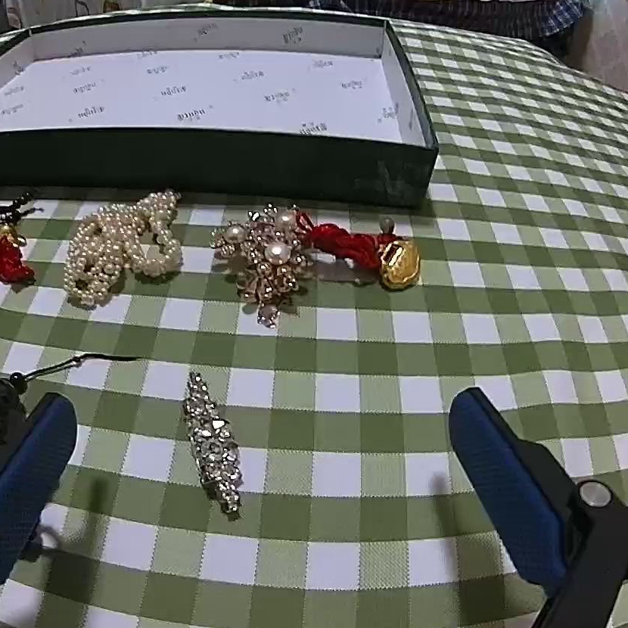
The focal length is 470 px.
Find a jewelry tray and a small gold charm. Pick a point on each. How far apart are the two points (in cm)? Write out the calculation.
Jewelry tray: at (265, 103), depth ~ 28.6 cm
Small gold charm: at (399, 256), depth ~ 17.8 cm
Difference in the image plane ~ 11.4 cm
Depth difference = 28.6 - 17.8 = 10.8 cm
Straight-line distance = sqrt(difference in the image plane**2 + depth difference**2) = sqrt(11.4**2 + 10.8**2) = 15.7 cm
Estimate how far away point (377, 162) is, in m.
0.19
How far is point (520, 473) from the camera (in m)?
0.07
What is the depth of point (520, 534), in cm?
6.9
